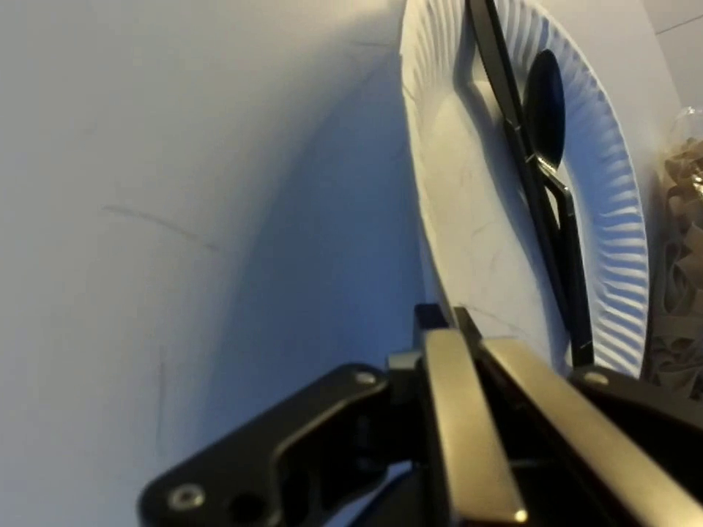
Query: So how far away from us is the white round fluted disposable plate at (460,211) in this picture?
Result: About 21.4 centimeters from the camera.
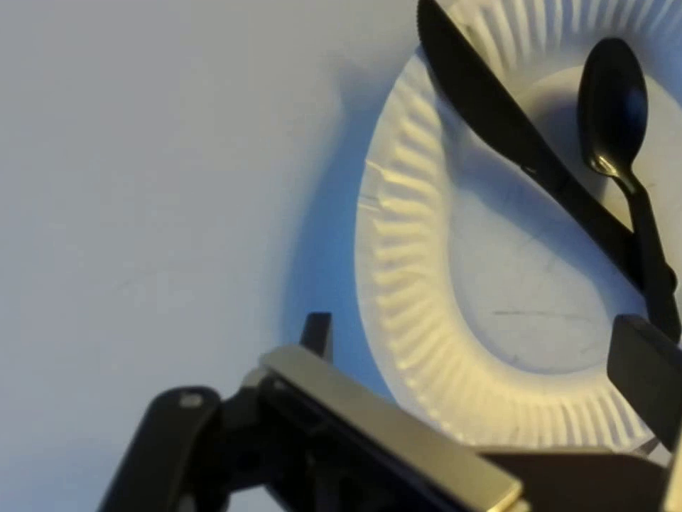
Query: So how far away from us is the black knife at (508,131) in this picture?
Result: About 19.1 centimeters from the camera.
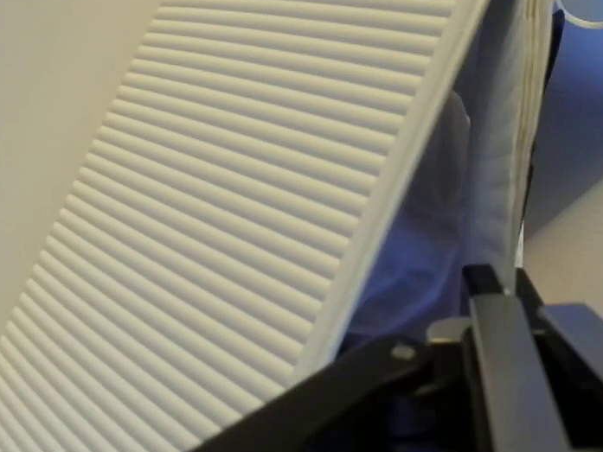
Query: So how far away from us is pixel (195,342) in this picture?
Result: About 20.4 centimeters from the camera.
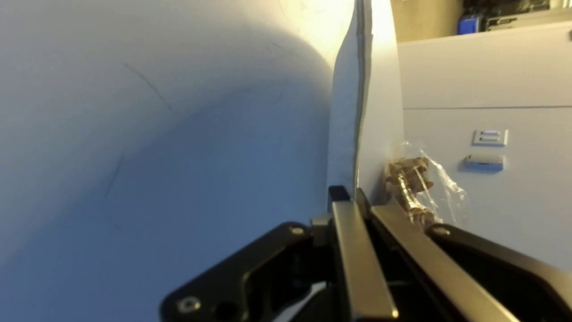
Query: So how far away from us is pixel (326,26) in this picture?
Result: About 28.4 centimeters from the camera.
